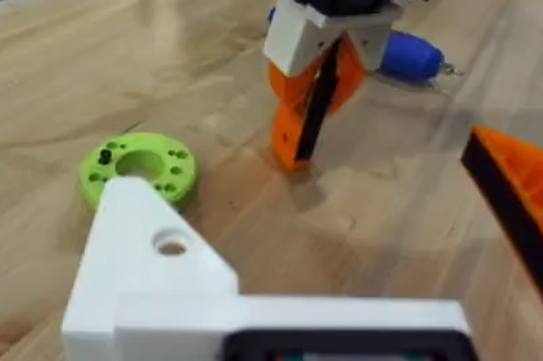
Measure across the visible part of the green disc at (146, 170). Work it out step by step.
Actual size ~ 8.7 cm
Opposite edges: (81, 169), (195, 171)
Size in pixels = sqrt((195 - 81)**2 + (171 - 169)**2) = 114 px
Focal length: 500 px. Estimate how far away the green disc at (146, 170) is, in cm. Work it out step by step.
Distance = focal length * actual size / size in pixels = 500 * 8.7 / 114 = 38.2 cm
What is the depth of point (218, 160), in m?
0.43
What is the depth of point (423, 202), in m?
0.40
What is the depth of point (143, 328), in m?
0.09
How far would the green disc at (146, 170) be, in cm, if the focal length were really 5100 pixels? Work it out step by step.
Distance = focal length * actual size / size in pixels = 5100 * 8.7 / 114 = 389.2 cm
